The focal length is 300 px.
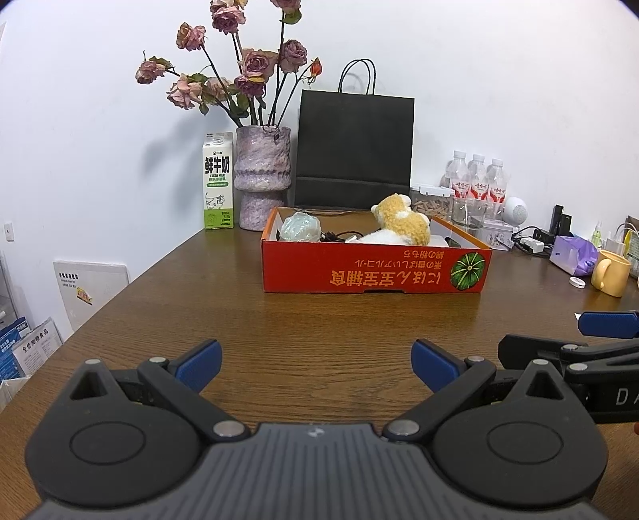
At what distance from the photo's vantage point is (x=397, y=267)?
1.270ft

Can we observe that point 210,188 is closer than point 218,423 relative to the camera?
No

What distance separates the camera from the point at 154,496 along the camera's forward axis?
3.4 cm

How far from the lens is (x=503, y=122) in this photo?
663 mm

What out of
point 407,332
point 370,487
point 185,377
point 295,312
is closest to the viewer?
point 370,487

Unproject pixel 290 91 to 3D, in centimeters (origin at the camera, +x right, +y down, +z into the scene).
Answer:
(-6.7, -44.9, 66.6)

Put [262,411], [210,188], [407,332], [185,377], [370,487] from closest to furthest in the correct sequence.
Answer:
[370,487] → [185,377] → [262,411] → [407,332] → [210,188]

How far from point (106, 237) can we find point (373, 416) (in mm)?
1002

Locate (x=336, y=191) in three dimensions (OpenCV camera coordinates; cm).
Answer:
(4.3, -17.0, 65.2)

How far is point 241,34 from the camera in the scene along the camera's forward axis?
1.970ft

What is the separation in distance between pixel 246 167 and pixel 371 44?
468 millimetres

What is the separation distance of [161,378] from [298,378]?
181 millimetres

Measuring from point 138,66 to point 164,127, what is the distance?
0.806ft

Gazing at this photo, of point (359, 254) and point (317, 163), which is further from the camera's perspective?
point (317, 163)

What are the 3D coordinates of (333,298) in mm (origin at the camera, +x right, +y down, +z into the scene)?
(22, 40, 386)

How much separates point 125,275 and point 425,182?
985mm

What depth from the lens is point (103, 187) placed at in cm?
76.5

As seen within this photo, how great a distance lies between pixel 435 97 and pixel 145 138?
0.83 m

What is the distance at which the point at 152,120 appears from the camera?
69.5 cm

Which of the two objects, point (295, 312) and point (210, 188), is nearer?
point (295, 312)

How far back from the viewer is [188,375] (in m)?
0.11

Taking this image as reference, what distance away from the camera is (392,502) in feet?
0.12

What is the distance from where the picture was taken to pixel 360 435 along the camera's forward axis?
0.187 ft
